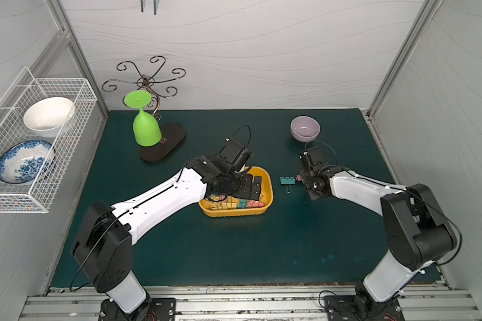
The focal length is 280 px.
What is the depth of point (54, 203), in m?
0.620
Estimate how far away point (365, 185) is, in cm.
59.6
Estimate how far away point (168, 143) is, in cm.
111.0
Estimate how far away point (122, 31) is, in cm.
96.9
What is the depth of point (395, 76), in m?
1.104
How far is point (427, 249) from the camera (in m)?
0.475
